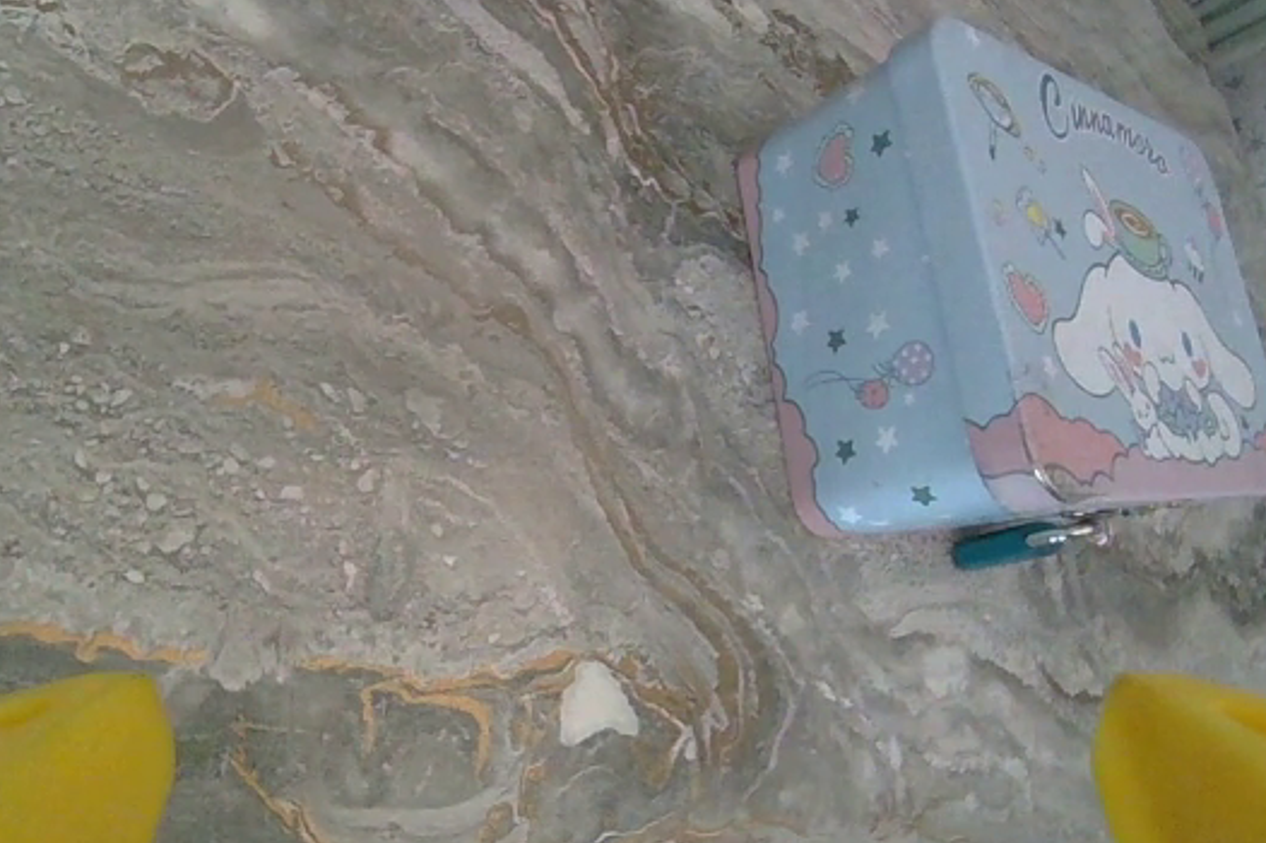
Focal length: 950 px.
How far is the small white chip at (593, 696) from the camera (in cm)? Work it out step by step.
Actual size ≈ 1.6 cm
Edges: (588, 660), (599, 733)
Apparent size = √((599 - 588)² + (733 - 660)²) = 74 px
Distance = focal length × actual size / apparent size = 950 × 1.6 / 74 = 20.5 cm
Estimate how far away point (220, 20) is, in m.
0.202
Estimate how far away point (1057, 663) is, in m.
0.328
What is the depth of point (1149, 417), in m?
0.253
